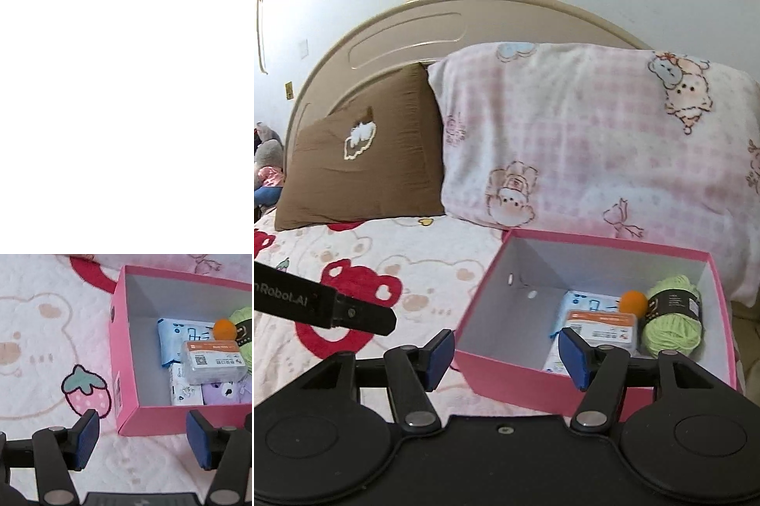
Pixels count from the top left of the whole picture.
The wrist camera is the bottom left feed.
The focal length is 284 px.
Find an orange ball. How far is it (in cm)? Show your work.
Position in the image: (226, 329)
Opposite edges: (212, 329), (236, 329)
Apparent size = 236 − 212 = 24 px
Physical size ≈ 3.9 cm
Distance = focal length × physical size ÷ apparent size = 284 × 3.9 ÷ 24 = 46.1 cm
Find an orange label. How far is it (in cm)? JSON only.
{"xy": [212, 361], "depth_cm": 37.8}
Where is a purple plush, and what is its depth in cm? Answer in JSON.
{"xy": [229, 391], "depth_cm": 39.2}
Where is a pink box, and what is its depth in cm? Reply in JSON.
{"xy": [125, 357], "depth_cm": 31.3}
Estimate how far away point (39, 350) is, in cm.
39.1
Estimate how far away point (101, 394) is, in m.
0.381
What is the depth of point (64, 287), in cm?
45.8
